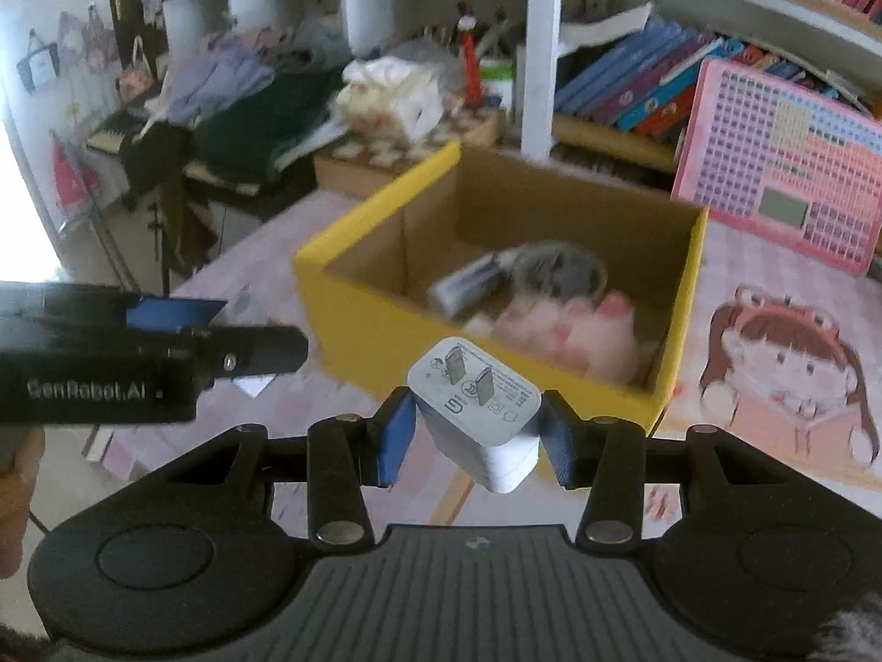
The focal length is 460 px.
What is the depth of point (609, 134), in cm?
65.2
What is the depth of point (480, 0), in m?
0.817
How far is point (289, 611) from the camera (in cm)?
4.0
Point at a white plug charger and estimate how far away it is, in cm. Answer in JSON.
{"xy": [477, 407], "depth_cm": 12.6}
